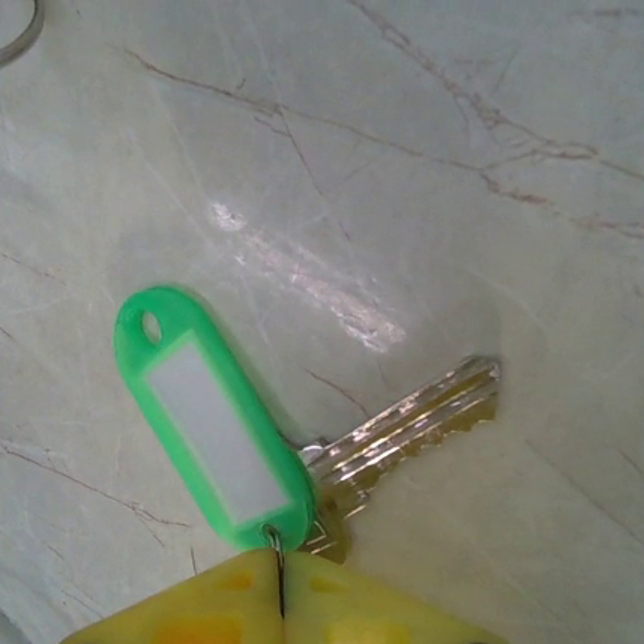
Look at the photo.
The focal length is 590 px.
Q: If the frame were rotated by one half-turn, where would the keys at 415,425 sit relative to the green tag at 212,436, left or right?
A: left
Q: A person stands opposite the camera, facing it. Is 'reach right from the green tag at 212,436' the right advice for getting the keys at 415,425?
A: no
